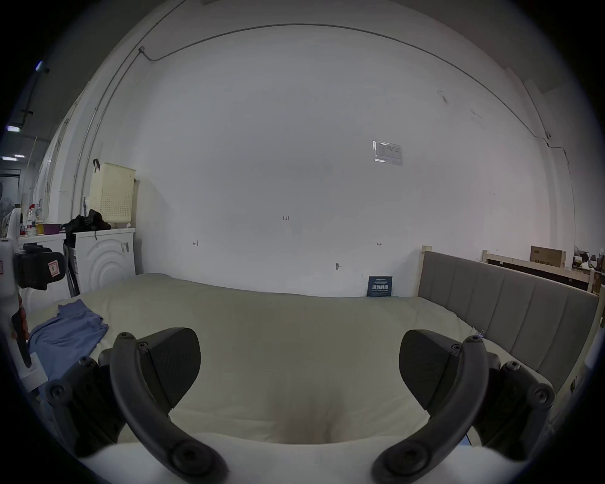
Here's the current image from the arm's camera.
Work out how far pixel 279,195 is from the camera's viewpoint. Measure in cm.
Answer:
109.1
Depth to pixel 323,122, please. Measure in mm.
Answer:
1046
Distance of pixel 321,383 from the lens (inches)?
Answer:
14.8
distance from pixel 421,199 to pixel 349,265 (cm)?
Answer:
71.2
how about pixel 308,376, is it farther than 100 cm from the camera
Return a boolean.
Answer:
false
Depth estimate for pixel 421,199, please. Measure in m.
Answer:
1.079
